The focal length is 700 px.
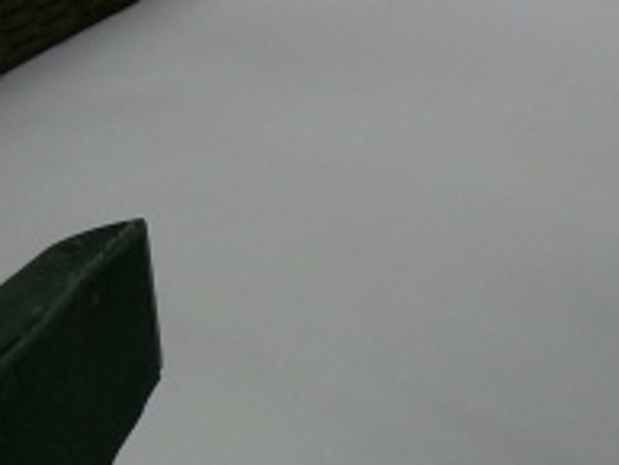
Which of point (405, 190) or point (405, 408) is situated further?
point (405, 190)

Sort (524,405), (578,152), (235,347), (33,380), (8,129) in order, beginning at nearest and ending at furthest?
(33,380) → (524,405) → (235,347) → (578,152) → (8,129)

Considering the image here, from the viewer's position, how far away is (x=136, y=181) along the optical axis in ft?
1.151

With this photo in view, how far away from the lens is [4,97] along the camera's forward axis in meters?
0.448

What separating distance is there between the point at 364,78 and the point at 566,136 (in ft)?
0.397

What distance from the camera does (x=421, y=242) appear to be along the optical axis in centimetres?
27.3

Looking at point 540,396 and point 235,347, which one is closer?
point 540,396

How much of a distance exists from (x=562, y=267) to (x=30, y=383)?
0.209 meters

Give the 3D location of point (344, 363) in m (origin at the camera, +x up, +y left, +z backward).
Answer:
(-0.044, -0.013, -0.239)

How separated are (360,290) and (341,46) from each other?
19.7 centimetres

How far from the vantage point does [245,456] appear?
0.730 feet

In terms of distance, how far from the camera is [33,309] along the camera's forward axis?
0.078 m

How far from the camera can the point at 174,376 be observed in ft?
0.833

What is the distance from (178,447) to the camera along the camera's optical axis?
23.2 centimetres

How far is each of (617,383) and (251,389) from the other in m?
0.119

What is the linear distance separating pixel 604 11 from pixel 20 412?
387 mm

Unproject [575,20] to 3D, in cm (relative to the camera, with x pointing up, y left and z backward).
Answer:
(12.0, -15.0, -37.3)

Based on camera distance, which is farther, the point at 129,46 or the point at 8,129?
the point at 129,46

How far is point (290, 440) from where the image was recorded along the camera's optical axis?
222 mm

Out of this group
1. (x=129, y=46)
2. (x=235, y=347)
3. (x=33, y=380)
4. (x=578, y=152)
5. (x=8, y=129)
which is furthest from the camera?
(x=129, y=46)

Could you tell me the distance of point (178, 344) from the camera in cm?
26.5

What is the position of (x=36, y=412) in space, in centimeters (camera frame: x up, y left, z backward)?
(-1.8, 2.7, -7.5)

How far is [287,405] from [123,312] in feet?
0.487
